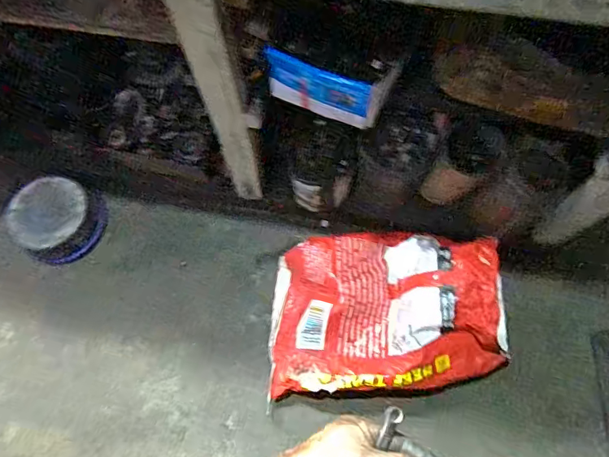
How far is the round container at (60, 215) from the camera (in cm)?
119.1
